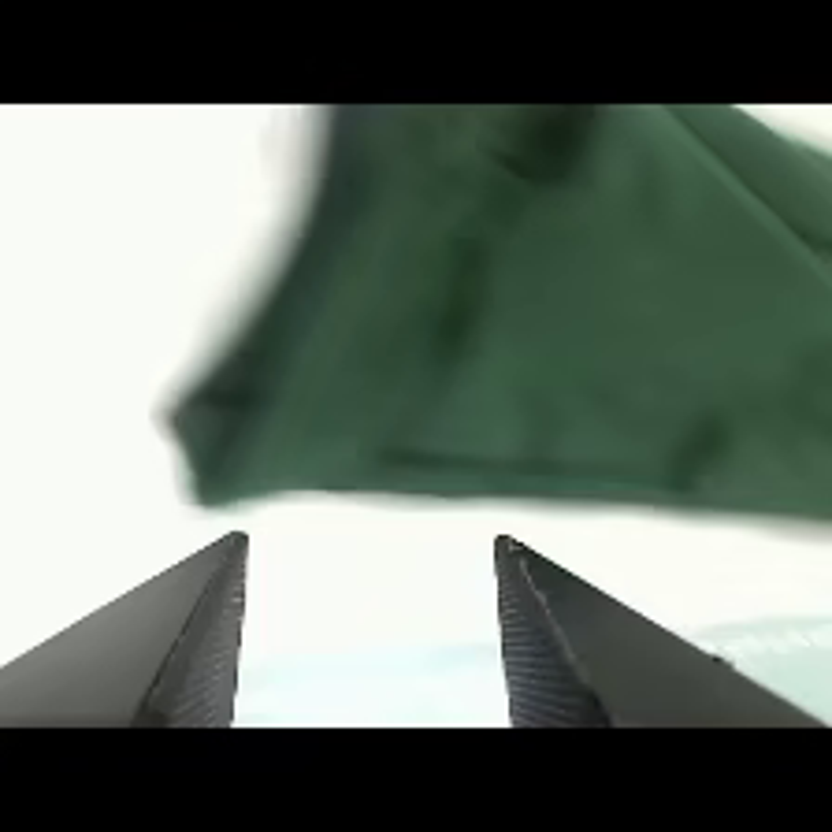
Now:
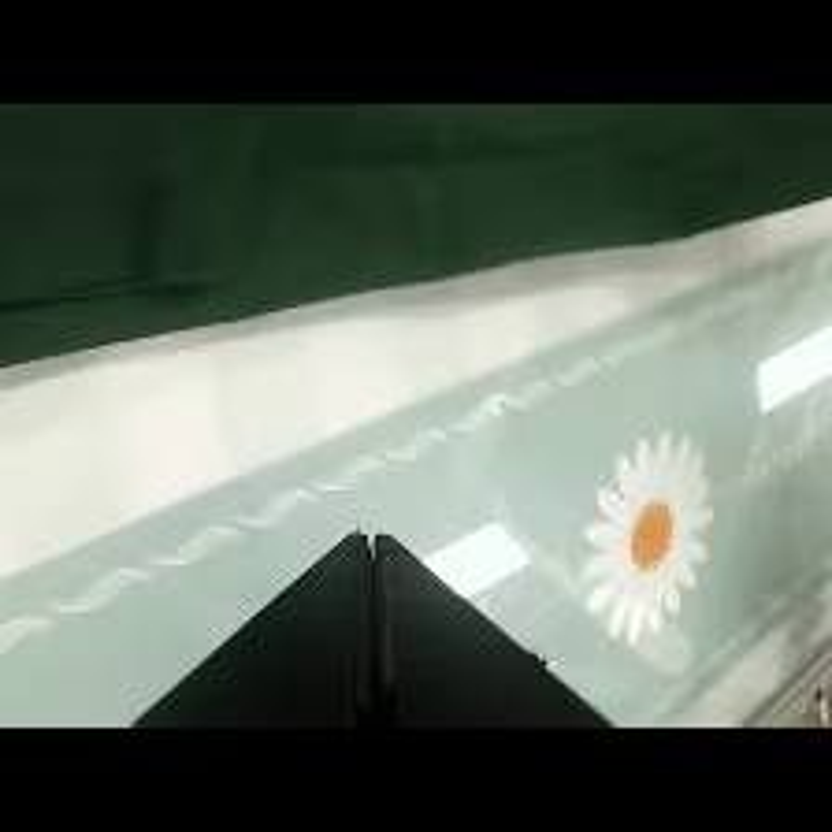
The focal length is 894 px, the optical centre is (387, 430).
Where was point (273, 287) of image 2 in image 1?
[723, 509]
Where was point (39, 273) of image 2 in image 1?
[607, 453]
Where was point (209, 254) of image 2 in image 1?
[700, 473]
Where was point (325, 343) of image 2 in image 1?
[731, 558]
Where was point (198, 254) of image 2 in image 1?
[694, 471]
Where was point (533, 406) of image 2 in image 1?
out of view
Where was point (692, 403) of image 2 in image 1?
out of view
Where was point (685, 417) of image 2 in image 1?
out of view
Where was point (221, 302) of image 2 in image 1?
[690, 508]
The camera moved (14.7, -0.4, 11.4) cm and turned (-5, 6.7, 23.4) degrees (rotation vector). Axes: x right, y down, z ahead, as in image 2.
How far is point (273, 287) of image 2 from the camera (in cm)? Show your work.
Match in image 1: (723, 509)
Lens distortion: small
Corrected for the turn = (723, 509) rotated by (5, -6.7, -23.4) degrees = (600, 317)
Shift in x = 600 − 273 = 327 px
Pixels from centre = 600 − 387 = 213 px
Depth = (focal length × move right − pixels from centre × move ahead) ÷ shift = (894 × 14.7 − 213 × 11.4) ÷ 327 = (13141.8 − 2428.2) ÷ 327 = 10713.6 ÷ 327 = 32.8 cm
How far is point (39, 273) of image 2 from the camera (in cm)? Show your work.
Match in image 1: (607, 453)
Lens distortion: small
Corrected for the turn = (607, 453) rotated by (5, -6.7, -23.4) degrees = (478, 310)
Shift in x = 478 − 39 = 439 px
Pixels from centre = 478 − 387 = 91 px
Depth = (focal length × move right − pixels from centre × move ahead) ÷ shift = (894 × 14.7 − 91 × 11.4) ÷ 439 = (13141.8 − 1037.4) ÷ 439 = 12104.4 ÷ 439 = 27.6 cm
